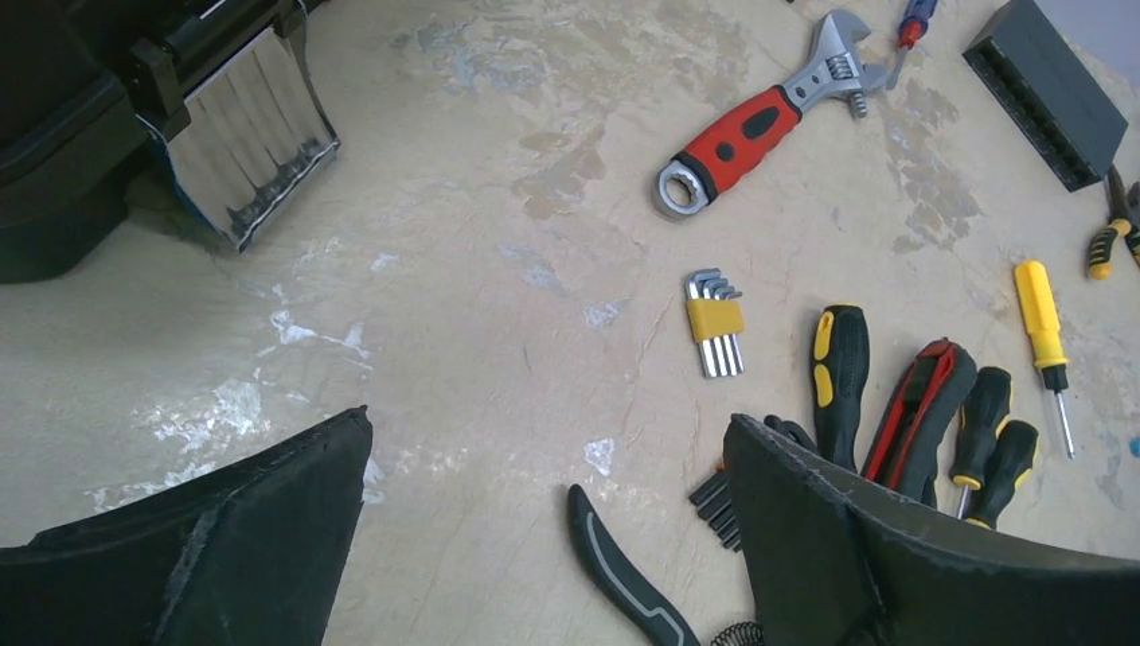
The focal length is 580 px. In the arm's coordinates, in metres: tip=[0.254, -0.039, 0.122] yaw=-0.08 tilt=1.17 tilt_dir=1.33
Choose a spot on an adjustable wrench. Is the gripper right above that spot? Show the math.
Adjustable wrench: at (733, 135)
Going straight down, the gripper lands at: (460, 457)
Gap right in the picture ≈ 0.144 m
Gap up in the picture ≈ 0.189 m
Picture right, in the arm's axes = (cos(yaw), sin(yaw)) = (cos(-0.08), sin(-0.08)) = (0.997, -0.080)
Picture up, in the arm's axes = (-sin(yaw), cos(yaw)) = (0.080, 0.997)
Move = gap right * picture right + gap up * picture up = 0.144 * (0.997, -0.080) + 0.189 * (0.080, 0.997) = (0.159, 0.177) m
Goal = tip + move = (0.254, -0.039) + (0.159, 0.177) = (0.413, 0.138) m
Distance to move = sqrt(0.159^2 + 0.177^2) = 0.238 m
Lined up (within 0.02 m)? 0.238 >= 0.02, so no
